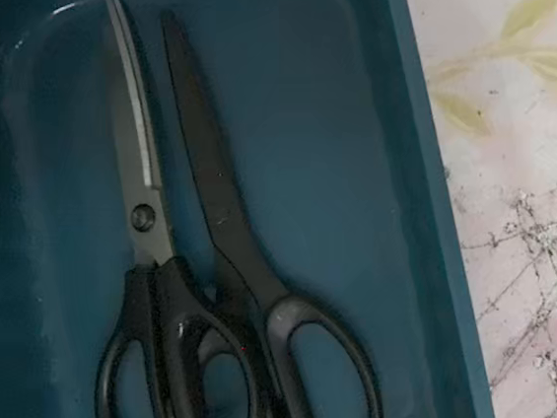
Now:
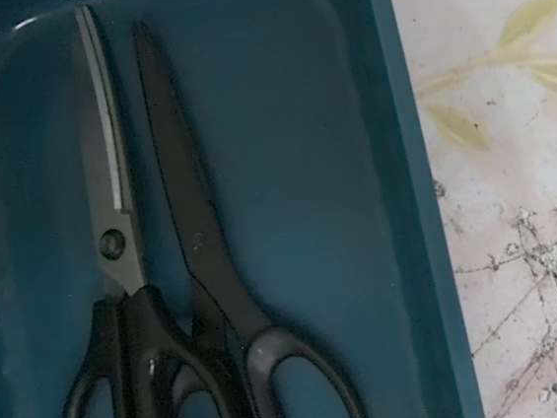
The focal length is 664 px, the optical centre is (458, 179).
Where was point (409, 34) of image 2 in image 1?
[418, 26]
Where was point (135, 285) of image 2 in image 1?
[164, 255]
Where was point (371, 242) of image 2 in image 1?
[380, 219]
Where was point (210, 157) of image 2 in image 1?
[232, 138]
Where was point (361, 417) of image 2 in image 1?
[370, 379]
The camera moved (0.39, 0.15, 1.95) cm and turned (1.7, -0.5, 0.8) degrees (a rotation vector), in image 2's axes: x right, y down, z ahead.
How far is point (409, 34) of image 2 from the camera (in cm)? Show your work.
In image 1: (418, 26)
Lens distortion: small, but non-square pixels can throw off triangulation
Estimated depth ≈ 24.8 cm
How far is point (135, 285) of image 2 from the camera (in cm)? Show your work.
In image 1: (164, 255)
Lens distortion: small, but non-square pixels can throw off triangulation
Estimated depth ≈ 23.1 cm
